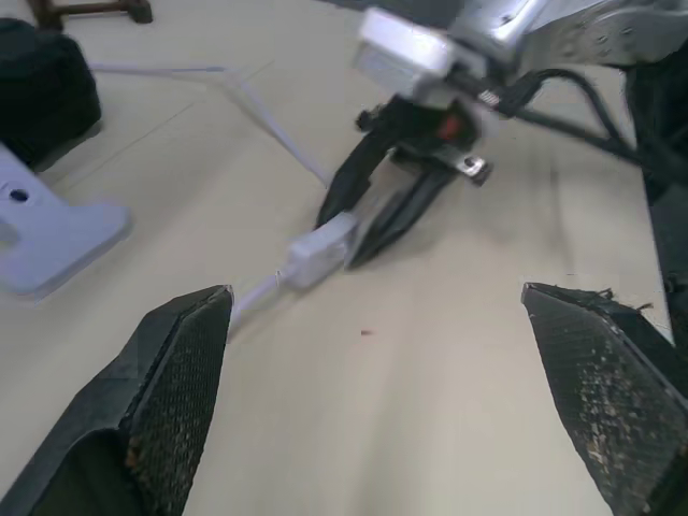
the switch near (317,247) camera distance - 23.1 centimeters
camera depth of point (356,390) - 20.7 centimeters
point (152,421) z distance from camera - 6.1 centimeters
